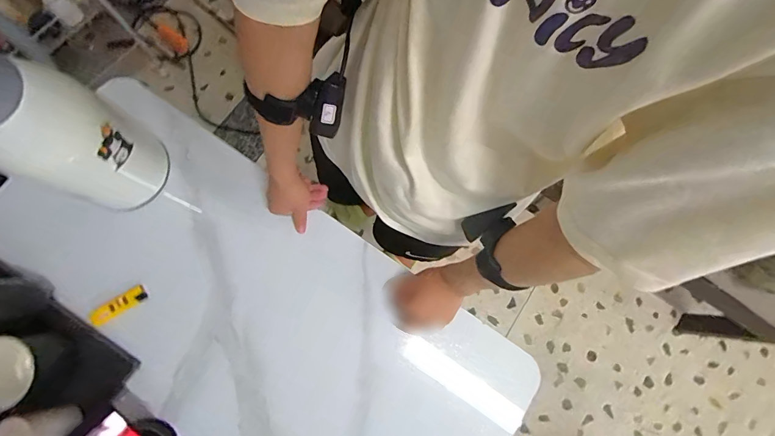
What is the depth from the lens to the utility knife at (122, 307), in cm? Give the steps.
Opposite edges: (89, 322), (147, 289)
True size parallel to the image plane ≈ 10.3 cm
Apparent size = √((147 − 89)² + (322 − 289)²) = 67 px
Focal length ≈ 370 px
Depth = focal length × true size / apparent size = 370 × 10.3 / 67 = 56.9 cm
